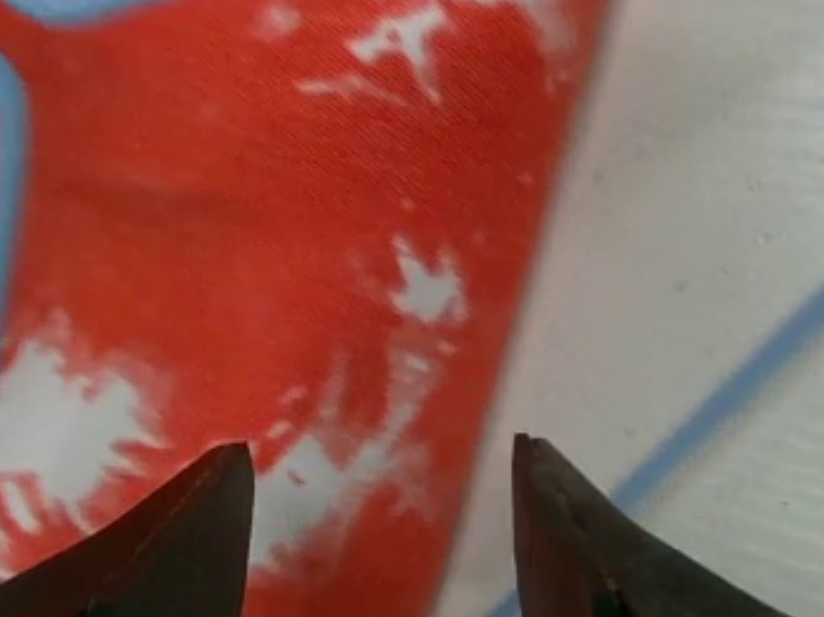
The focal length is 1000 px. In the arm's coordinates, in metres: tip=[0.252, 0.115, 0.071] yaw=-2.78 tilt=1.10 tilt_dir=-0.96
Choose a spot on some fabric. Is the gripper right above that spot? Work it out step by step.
Fabric: pixel (296, 164)
Going straight down, the gripper lands at: (474, 468)
Error right in the image ≈ -0.016 m
Error up in the image ≈ 0.050 m
Image right, in the arm's axes = (cos(yaw), sin(yaw)) = (cos(-2.78), sin(-2.78)) = (-0.935, -0.354)
Image up, in the arm's axes = (-sin(yaw), cos(yaw)) = (0.354, -0.935)
Move = error right · image right + error up · image up = -0.016 · (-0.935, -0.354) + 0.050 · (0.354, -0.935) = (0.033, -0.041) m
Goal = tip + move = (0.252, 0.115) + (0.033, -0.041) = (0.285, 0.074) m
Length of the move = √(0.033² + (-0.041)²) = 0.053 m
Lined up (within 0.02 m)? 0.053 ≥ 0.02, so no
